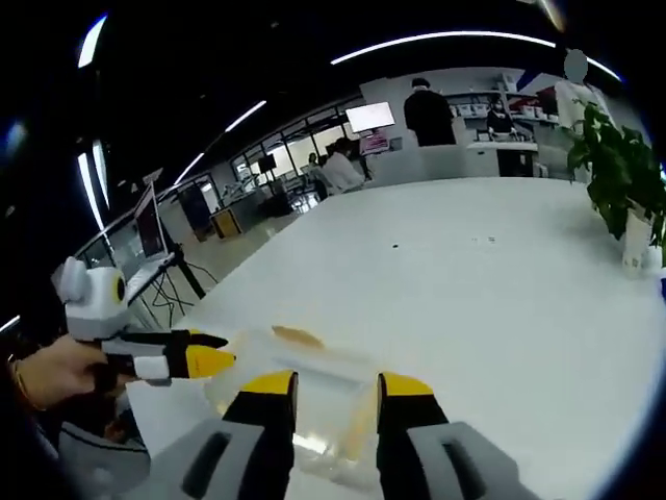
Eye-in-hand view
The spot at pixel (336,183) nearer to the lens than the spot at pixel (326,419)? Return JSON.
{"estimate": false}
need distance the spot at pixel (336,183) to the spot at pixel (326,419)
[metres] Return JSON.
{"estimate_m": 2.23}
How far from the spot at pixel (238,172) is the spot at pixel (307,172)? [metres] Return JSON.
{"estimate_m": 2.17}
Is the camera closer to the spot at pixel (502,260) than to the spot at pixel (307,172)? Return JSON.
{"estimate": true}
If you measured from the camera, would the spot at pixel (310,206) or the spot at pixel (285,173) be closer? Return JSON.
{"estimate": "spot at pixel (310,206)"}
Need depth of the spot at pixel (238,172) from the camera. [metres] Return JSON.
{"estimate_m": 5.31}
